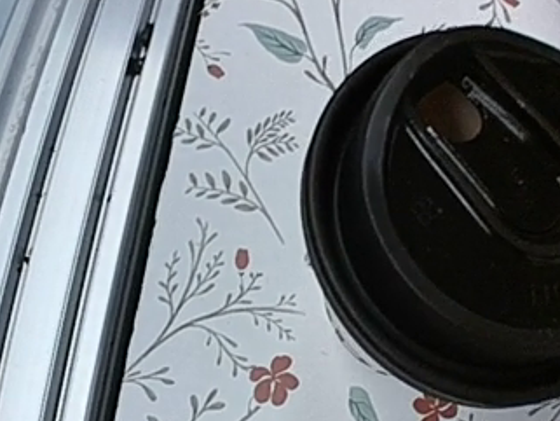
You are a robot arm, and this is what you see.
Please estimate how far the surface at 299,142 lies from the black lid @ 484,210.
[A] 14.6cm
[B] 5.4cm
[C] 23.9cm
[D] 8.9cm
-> [A]
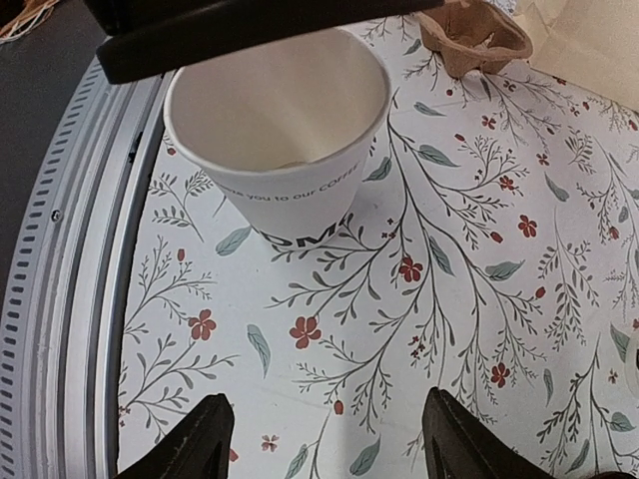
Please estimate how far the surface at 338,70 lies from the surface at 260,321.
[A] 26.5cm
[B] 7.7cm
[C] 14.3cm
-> [C]
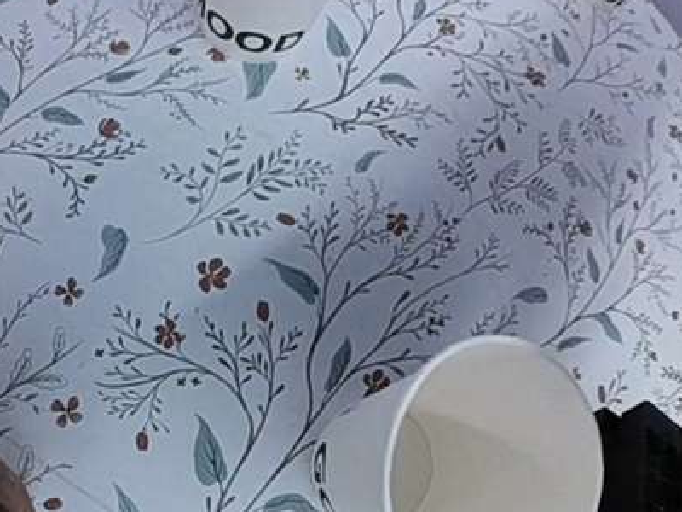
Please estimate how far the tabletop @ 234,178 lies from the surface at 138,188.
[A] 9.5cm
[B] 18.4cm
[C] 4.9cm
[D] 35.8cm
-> [C]
